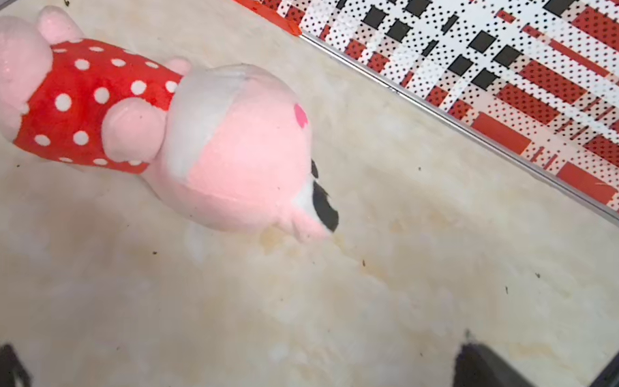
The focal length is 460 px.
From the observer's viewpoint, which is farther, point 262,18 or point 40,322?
point 262,18

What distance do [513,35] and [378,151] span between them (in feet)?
0.691

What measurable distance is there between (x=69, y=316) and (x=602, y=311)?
0.424m

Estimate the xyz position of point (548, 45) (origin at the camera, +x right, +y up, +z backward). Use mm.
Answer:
(243, 148, -508)

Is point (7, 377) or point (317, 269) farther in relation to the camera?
point (317, 269)

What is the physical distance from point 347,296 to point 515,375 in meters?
0.226

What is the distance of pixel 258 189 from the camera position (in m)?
0.239

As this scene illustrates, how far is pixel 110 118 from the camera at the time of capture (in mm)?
197

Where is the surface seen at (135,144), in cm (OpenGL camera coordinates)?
(-8.4, 2.2, -21.0)

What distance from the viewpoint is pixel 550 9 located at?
1.577 ft

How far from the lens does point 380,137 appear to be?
1.442 ft

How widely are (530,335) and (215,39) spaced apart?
0.329 meters

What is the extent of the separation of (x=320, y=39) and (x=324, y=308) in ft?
1.046

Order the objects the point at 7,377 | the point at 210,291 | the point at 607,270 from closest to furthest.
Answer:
the point at 7,377
the point at 210,291
the point at 607,270

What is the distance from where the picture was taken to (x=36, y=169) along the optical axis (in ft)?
0.818

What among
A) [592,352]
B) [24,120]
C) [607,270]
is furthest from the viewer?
[607,270]

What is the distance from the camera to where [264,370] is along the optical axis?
0.264 meters

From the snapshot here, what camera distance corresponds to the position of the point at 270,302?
286mm

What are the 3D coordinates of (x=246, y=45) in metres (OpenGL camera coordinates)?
(-0.060, 0.131, -0.418)

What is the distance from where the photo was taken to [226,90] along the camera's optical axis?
239 mm

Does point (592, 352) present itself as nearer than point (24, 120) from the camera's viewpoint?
No

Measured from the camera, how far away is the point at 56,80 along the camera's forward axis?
0.209m

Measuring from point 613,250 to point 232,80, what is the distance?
1.443 ft
